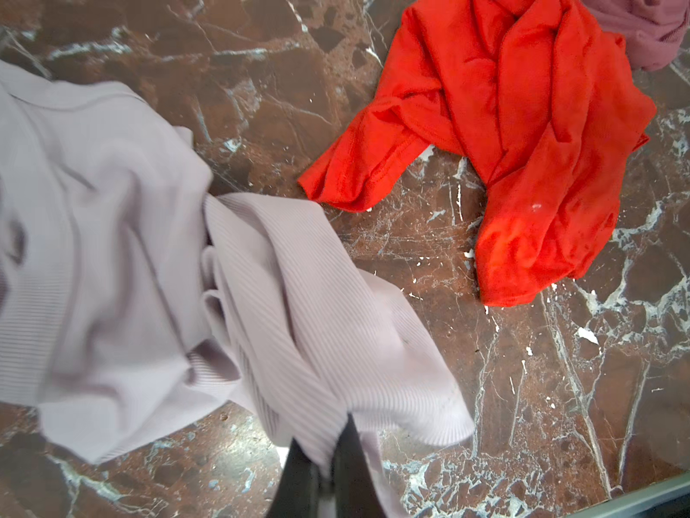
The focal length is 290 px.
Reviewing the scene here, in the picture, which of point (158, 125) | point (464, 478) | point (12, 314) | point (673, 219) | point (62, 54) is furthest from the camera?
point (673, 219)

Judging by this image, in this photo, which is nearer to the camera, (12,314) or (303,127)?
(12,314)

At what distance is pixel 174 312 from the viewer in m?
0.16

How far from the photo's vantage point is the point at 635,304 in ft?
1.07

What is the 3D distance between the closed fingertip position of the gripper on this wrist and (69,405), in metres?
0.16

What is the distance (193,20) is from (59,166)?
0.498 feet

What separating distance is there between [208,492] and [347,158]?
0.858 ft

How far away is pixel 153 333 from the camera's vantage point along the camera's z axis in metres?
0.16

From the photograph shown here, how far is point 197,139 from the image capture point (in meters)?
0.23

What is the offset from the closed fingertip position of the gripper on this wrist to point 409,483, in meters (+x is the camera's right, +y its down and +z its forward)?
(0.059, 0.127, 0.155)

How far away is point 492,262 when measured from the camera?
26.3 cm

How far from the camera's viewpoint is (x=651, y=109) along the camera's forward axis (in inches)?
10.48

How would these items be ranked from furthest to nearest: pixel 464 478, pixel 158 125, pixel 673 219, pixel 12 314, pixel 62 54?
pixel 673 219 → pixel 464 478 → pixel 62 54 → pixel 158 125 → pixel 12 314

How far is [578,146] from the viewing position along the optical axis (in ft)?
0.83

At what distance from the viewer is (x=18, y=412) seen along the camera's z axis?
0.607 ft

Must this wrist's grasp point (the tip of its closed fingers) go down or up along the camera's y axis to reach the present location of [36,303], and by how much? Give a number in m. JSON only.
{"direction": "up", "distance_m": 0.028}

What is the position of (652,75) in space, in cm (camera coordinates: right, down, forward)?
(36.9, -20.6, 36.3)

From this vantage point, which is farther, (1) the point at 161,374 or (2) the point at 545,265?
(2) the point at 545,265

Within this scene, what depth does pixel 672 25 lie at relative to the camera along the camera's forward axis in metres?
0.32

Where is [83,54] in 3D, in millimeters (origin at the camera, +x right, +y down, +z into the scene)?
(-197, -144, 209)

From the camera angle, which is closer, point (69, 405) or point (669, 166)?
point (69, 405)

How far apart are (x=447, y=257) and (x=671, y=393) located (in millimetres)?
300

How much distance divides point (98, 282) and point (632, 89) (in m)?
0.44

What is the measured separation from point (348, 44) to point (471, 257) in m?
0.22

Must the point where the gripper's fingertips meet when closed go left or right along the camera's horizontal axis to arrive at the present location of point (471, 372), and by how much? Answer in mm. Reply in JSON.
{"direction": "right", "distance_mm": 120}

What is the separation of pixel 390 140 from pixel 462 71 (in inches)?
4.05

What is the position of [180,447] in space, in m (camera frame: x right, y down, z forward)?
(-0.120, 0.128, 0.208)
